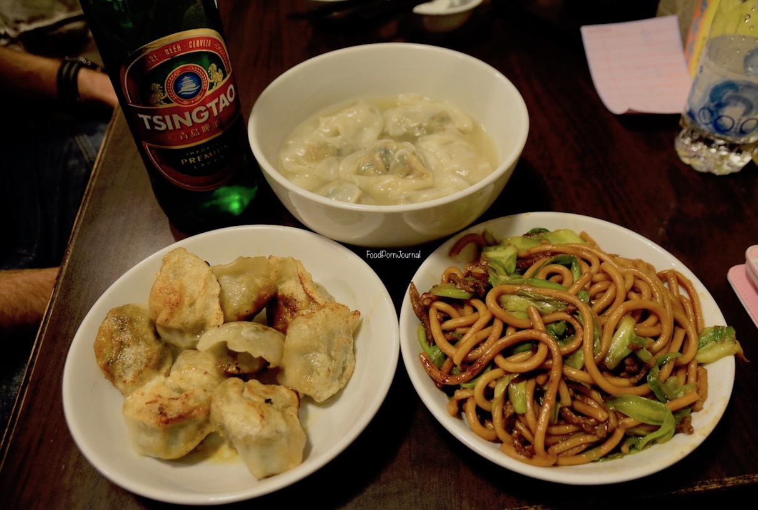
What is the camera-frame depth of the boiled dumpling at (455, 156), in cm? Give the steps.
Opposite edges: (414, 144), (494, 169)
Real span across the line of sight ≈ 7.3 cm
Span in pixels = √((494 − 414)² + (169 − 144)²) = 84 px
Focal length ≈ 670 px
Depth = focal length × real span ÷ span in pixels = 670 × 7.3 ÷ 84 = 58.2 cm
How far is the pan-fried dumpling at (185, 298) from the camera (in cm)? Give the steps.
Opposite edges: (184, 248), (185, 349)
Real span across the line of sight ≈ 7.3 cm
Span in pixels = √((185 − 184)² + (349 − 248)²) = 101 px
Depth = focal length × real span ÷ span in pixels = 670 × 7.3 ÷ 101 = 48.4 cm
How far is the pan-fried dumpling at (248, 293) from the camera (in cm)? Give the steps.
Opposite edges: (236, 258), (250, 320)
Real span across the line of sight ≈ 4.7 cm
Span in pixels = √((250 − 236)² + (320 − 258)²) = 64 px
Depth = focal length × real span ÷ span in pixels = 670 × 4.7 ÷ 64 = 49.2 cm
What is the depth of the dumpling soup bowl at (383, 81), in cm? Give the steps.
Opposite edges: (247, 134), (528, 134)
Real span across the line of sight ≈ 24.9 cm
Span in pixels = 528 − 247 = 281 px
Depth = focal length × real span ÷ span in pixels = 670 × 24.9 ÷ 281 = 59.4 cm
